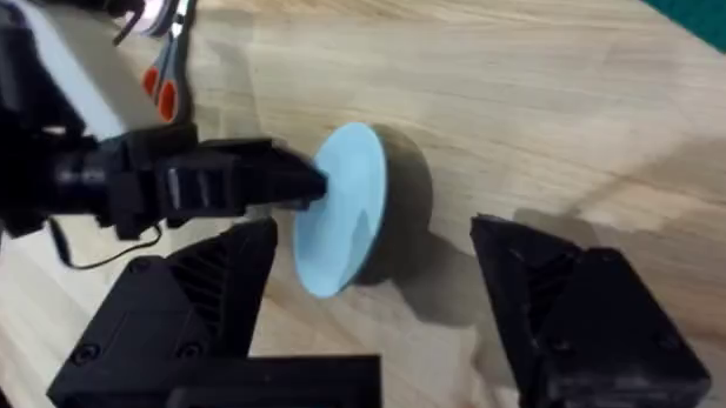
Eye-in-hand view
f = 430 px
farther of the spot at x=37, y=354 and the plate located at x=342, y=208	the spot at x=37, y=354
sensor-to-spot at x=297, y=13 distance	35 cm
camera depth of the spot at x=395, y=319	28 cm
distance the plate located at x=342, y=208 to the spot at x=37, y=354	59 cm
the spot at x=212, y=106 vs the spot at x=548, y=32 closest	the spot at x=548, y=32
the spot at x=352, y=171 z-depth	28 cm
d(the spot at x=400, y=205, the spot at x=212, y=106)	23 cm
